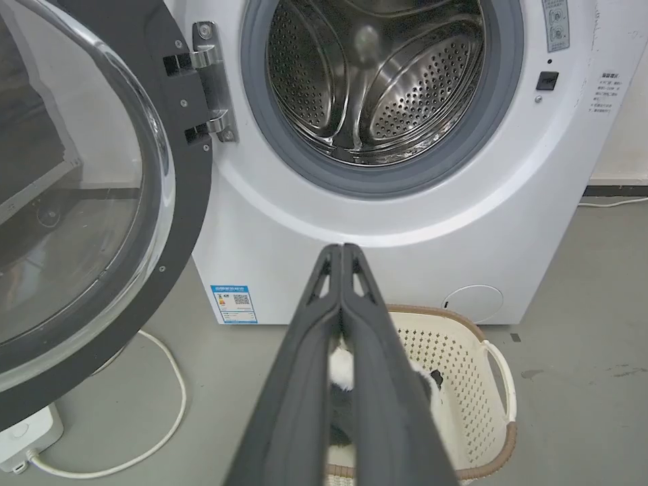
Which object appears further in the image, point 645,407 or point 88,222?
point 645,407

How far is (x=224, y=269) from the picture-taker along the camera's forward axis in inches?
22.82

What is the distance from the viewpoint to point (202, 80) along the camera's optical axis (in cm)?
39.5

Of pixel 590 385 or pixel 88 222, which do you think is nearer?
pixel 88 222

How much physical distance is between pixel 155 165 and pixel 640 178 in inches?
52.91

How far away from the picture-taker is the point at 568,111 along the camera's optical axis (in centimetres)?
37.7

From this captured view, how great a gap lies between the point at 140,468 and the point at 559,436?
0.66 meters

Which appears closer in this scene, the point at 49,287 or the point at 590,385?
the point at 49,287

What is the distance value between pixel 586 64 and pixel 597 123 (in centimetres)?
7.6

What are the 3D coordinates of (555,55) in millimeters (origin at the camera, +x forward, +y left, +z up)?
(352, -271, 222)

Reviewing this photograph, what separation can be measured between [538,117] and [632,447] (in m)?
0.54

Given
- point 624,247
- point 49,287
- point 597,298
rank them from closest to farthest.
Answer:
point 49,287
point 597,298
point 624,247

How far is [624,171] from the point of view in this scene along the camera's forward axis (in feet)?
3.09

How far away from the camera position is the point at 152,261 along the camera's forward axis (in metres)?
0.31

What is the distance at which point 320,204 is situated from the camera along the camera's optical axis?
50.6cm

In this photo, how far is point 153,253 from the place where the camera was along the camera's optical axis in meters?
0.31

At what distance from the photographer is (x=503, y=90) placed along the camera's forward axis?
381 millimetres

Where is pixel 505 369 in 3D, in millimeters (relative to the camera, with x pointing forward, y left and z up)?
(407, -233, -164)

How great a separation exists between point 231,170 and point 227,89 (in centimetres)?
10.9

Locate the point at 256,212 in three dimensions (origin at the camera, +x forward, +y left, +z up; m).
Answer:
(0.500, 0.102, 0.044)

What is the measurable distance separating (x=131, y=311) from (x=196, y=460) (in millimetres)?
290

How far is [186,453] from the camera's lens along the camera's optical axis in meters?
0.53

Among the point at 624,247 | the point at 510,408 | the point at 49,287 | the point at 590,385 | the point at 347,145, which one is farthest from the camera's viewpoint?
the point at 624,247
